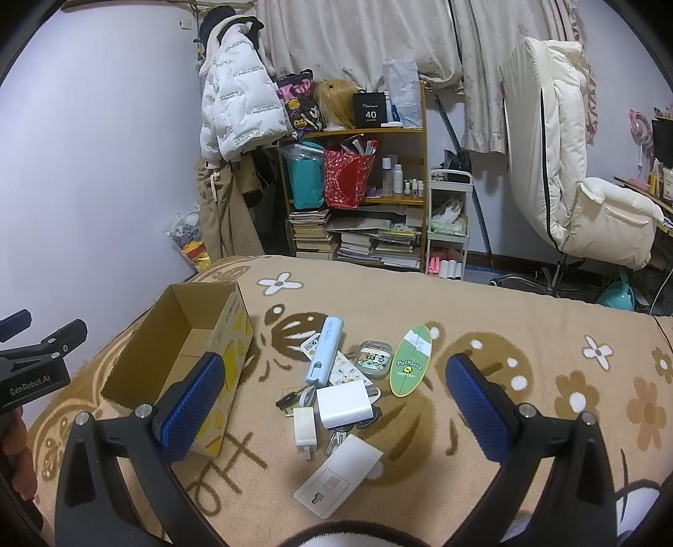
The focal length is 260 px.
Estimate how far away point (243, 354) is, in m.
0.393
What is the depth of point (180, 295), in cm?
40.5
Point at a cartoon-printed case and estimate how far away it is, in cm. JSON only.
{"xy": [372, 357], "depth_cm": 36.6}
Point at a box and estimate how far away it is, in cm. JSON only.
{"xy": [181, 357], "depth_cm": 39.5}
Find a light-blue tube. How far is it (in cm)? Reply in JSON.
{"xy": [324, 355], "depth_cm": 35.2}
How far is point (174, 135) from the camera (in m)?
1.097
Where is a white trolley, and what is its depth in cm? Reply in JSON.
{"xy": [448, 227], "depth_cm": 106.1}
